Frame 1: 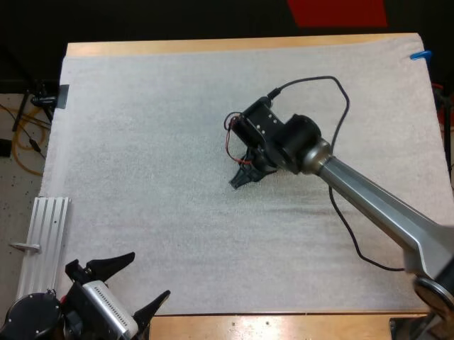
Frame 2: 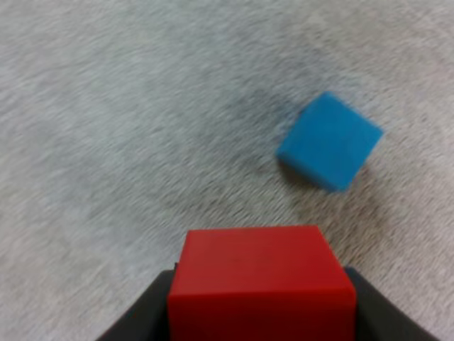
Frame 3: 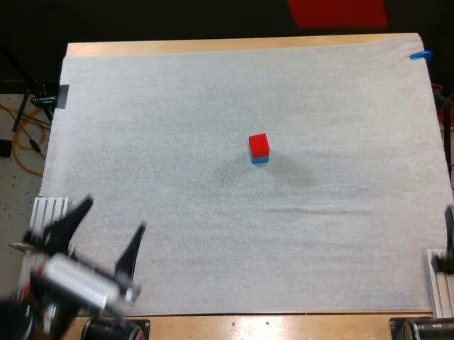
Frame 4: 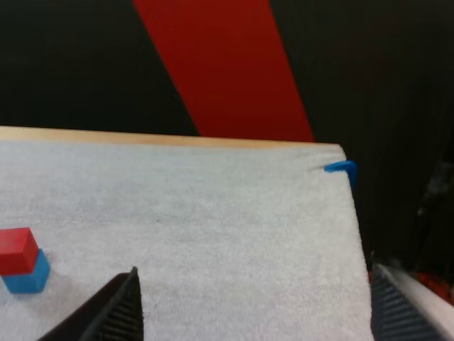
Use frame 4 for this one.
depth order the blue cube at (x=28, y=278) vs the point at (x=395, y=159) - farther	The point at (x=395, y=159).
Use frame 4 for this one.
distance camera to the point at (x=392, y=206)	128 cm.
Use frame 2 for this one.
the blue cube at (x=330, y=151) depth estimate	23 cm.
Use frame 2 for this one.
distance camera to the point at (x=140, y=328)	8 cm.
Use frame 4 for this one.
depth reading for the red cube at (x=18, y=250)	49 cm.
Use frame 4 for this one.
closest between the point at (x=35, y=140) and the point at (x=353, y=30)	The point at (x=35, y=140).
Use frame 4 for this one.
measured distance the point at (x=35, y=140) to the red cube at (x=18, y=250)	37 cm.
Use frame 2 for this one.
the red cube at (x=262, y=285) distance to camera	9 cm.
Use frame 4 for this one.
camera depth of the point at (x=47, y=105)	116 cm.
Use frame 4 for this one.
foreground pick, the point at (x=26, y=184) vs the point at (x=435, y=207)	The point at (x=26, y=184).
